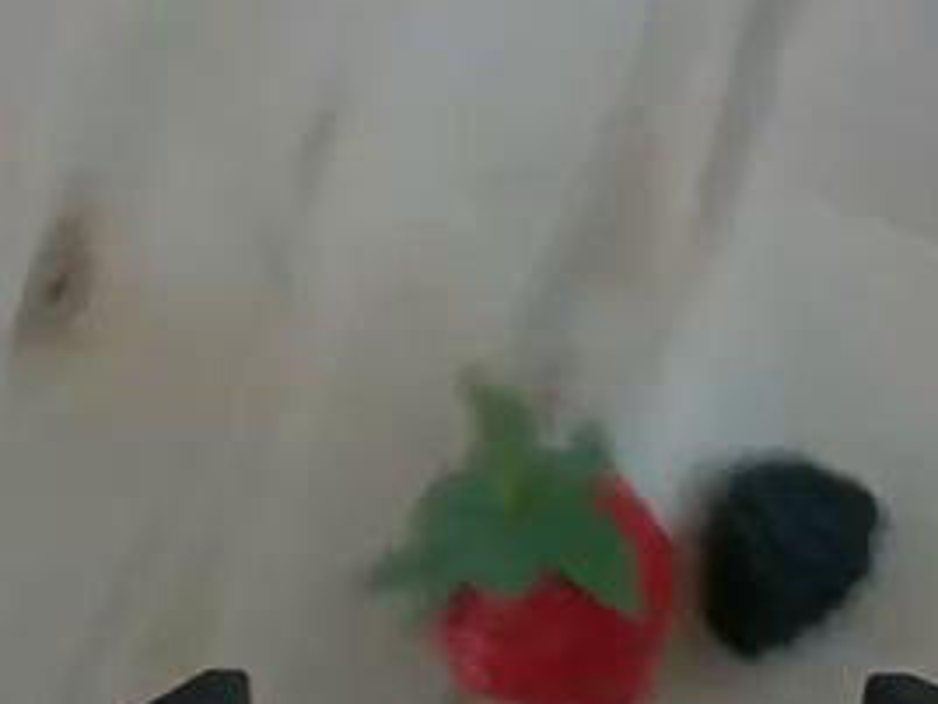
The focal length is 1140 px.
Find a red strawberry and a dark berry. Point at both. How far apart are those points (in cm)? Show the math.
Red strawberry: at (544, 593), depth ≈ 14.0 cm
Dark berry: at (789, 558), depth ≈ 14.5 cm
Difference across the image ≈ 3.2 cm
Depth difference = 14.5 − 14.0 = 0.5 cm
Total distance = √(difference across the image² + depth difference²) = √(3.2² + 0.5²) = 3.2 cm
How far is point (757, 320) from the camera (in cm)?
16.2
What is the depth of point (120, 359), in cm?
15.7
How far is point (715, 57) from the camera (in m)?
0.161
